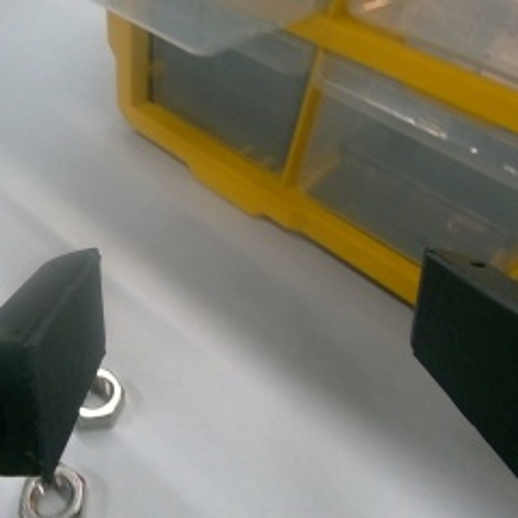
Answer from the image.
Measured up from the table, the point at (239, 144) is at 1.2 inches.
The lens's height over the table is 7.6 inches.
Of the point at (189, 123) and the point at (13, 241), the point at (189, 123) is higher.
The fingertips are 4.2 inches off the table.
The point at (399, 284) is 0.7 inches above the table.
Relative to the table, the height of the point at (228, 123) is 1.6 inches.
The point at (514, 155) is 4.0 inches above the table.
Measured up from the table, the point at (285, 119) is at 2.5 inches.
